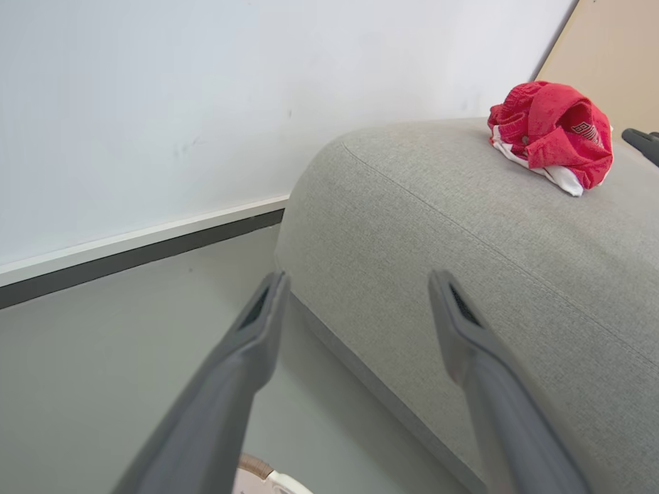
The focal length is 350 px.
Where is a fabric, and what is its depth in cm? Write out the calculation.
Position in the image: (553, 126)
Edges: (492, 106), (612, 150)
Apparent size = √((612 - 492)² + (150 - 106)²) = 128 px
Physical size ≈ 15.8 cm
Distance from the camera = focal length · physical size / apparent size = 350 · 15.8 / 128 = 43.2 cm
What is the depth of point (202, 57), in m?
0.47
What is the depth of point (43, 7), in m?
0.33
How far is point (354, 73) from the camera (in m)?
0.70
